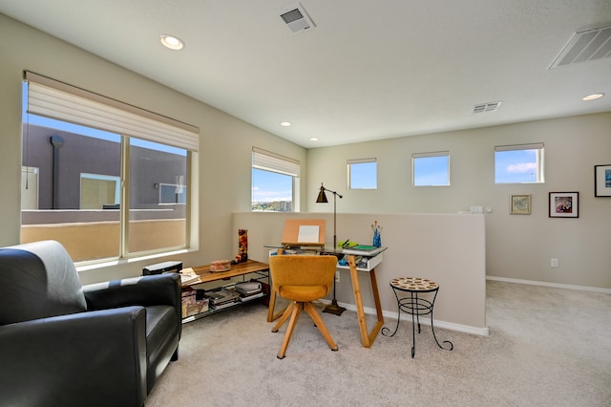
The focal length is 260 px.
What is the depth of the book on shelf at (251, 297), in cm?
293.7
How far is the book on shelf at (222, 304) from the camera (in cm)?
272.7
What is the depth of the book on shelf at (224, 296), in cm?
282.4
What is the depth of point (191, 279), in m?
2.498
